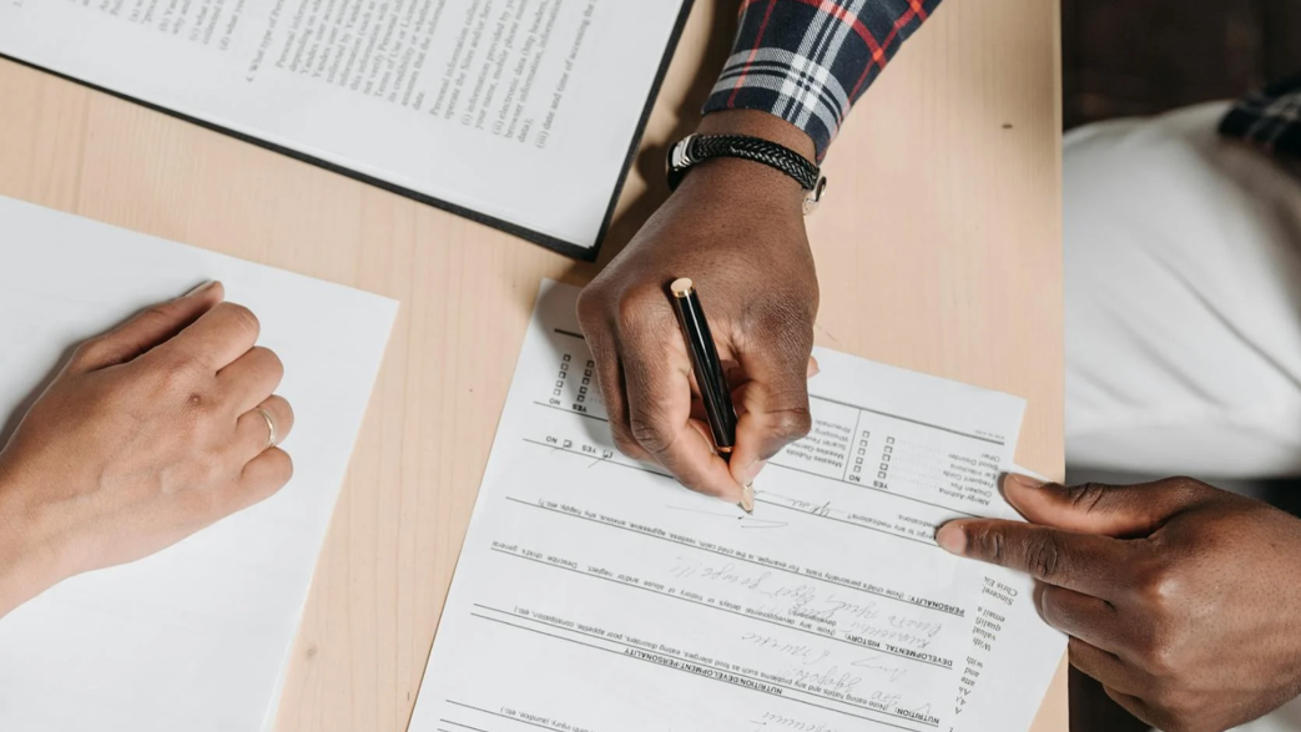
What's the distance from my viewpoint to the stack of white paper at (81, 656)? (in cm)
65 cm
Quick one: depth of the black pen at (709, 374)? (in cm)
64 cm
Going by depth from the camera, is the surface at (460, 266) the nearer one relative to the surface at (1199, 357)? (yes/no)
yes
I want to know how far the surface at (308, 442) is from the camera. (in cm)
68 cm
